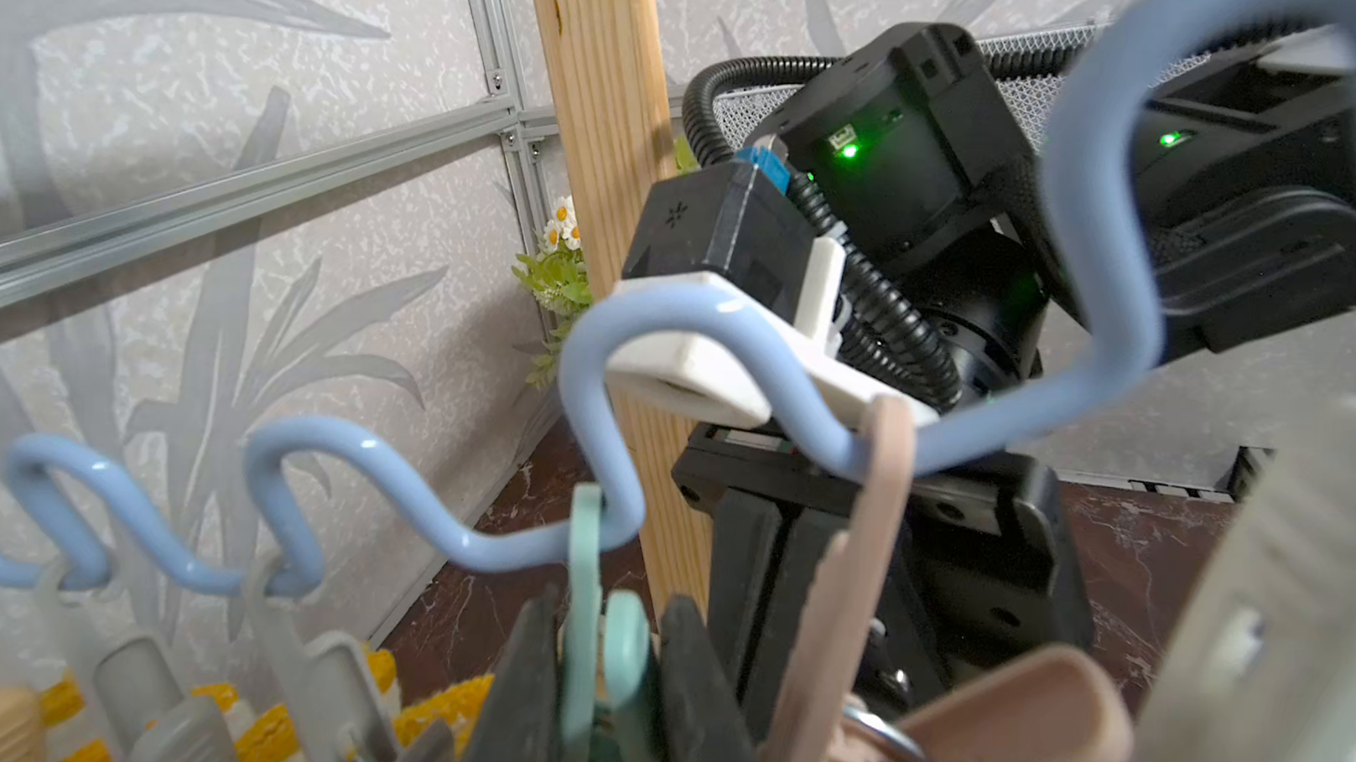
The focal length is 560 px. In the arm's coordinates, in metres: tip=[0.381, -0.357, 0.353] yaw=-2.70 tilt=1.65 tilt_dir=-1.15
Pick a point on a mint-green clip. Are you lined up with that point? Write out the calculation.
Mint-green clip: pixel (584, 592)
Going straight down, the gripper lands at: (614, 627)
Gap right in the image ≈ -0.002 m
Gap up in the image ≈ -0.010 m, after correcting for the viewing angle (in raw pixels, the point is above the landing spot)
Image right, in the arm's axes = (cos(yaw), sin(yaw)) = (cos(-2.70), sin(-2.70)) = (-0.904, -0.427)
Image up, in the arm's axes = (-sin(yaw), cos(yaw)) = (0.427, -0.904)
Move = gap right × image right + gap up × image up = -0.002 × (-0.904, -0.427) + (-0.010) × (0.427, -0.904) = (-0.002, 0.010) m
New position = tip + move = (0.381, -0.357) + (-0.002, 0.010) = (0.379, -0.347) m
Length of the move = √((-0.002)² + 0.010²) = 0.010 m
Lined up (within 0.02 m)? 0.010 < 0.02, so yes
